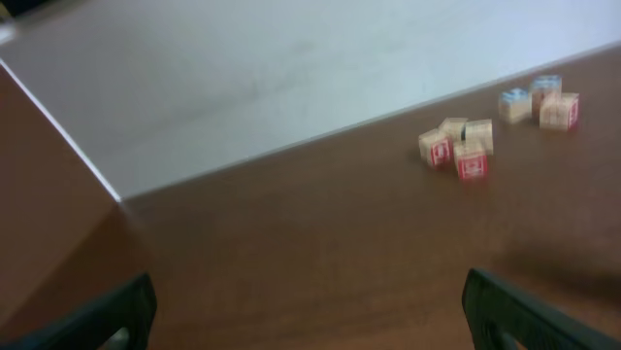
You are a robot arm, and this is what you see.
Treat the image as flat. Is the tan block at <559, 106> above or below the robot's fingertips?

above

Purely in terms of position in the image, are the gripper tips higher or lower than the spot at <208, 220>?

lower

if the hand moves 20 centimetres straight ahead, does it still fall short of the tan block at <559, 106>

yep

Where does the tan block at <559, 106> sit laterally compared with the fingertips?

0.305 metres right

